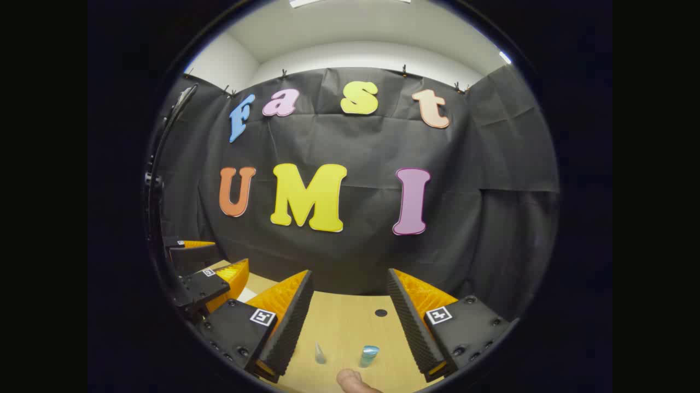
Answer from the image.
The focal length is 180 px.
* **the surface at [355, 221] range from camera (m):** 0.73
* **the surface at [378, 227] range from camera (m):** 0.72
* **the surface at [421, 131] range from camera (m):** 0.73
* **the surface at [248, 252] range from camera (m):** 0.83
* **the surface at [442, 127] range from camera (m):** 0.73
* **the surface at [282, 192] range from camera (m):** 0.78
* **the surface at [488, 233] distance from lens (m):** 0.71
